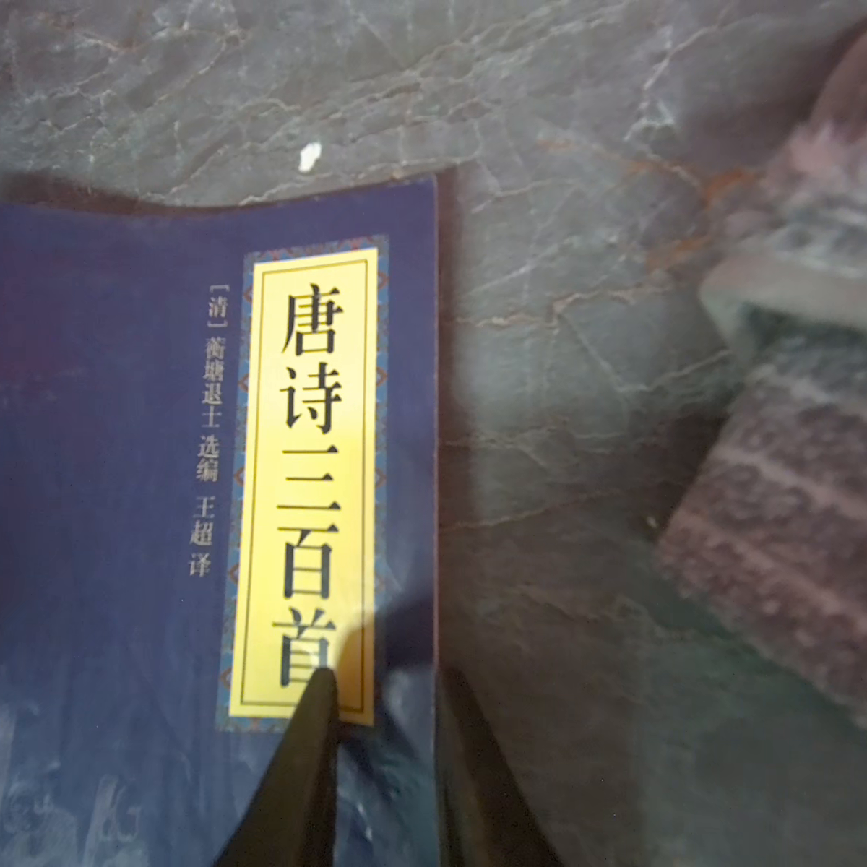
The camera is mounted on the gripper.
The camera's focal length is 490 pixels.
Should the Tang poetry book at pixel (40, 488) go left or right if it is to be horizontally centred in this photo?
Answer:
right
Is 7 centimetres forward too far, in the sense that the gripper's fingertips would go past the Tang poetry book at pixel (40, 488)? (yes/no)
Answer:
yes
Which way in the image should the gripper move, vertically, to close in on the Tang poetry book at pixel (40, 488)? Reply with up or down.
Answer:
up
